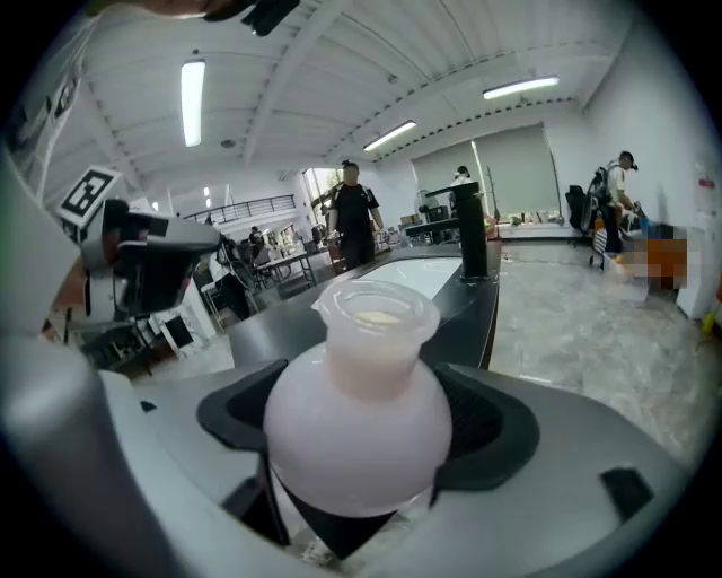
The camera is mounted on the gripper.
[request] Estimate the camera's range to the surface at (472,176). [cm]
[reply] Roughly 319.1 centimeters
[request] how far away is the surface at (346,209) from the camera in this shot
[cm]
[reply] Roughly 180.1 centimeters
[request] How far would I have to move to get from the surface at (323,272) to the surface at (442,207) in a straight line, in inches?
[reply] Roughly 126.1 inches
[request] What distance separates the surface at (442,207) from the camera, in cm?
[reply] Roughly 359.1 centimeters
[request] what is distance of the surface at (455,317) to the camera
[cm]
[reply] Roughly 21.2 centimeters
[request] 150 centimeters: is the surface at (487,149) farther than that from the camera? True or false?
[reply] True
